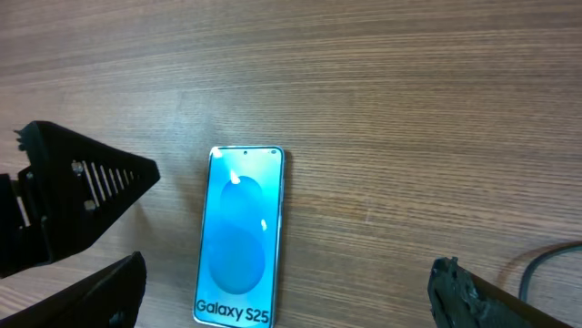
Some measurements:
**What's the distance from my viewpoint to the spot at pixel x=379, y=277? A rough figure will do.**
21 cm.

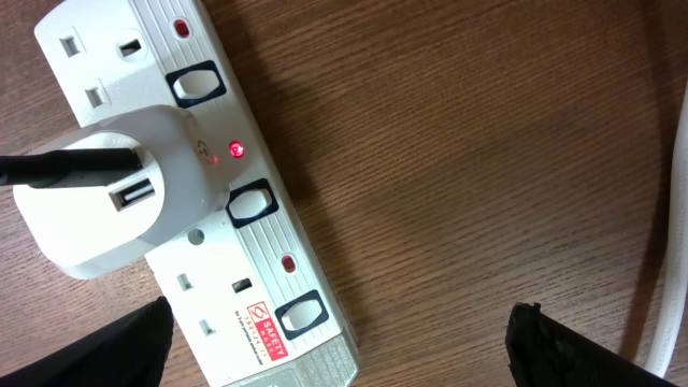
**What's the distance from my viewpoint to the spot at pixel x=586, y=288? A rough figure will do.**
17 cm.

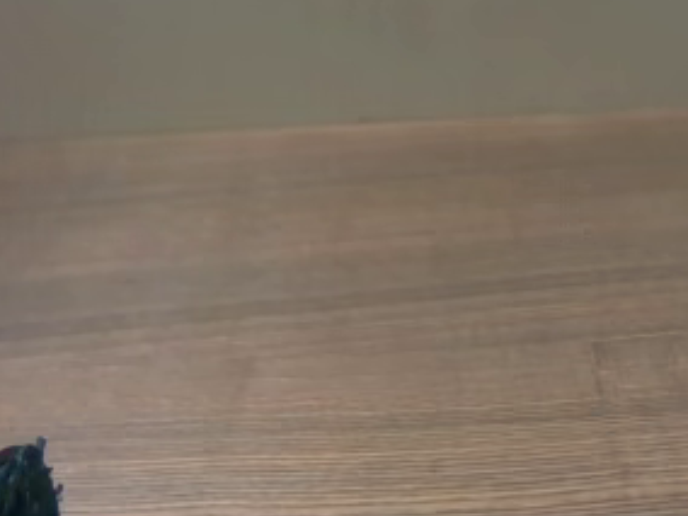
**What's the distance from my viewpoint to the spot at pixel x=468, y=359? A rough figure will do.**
38 cm.

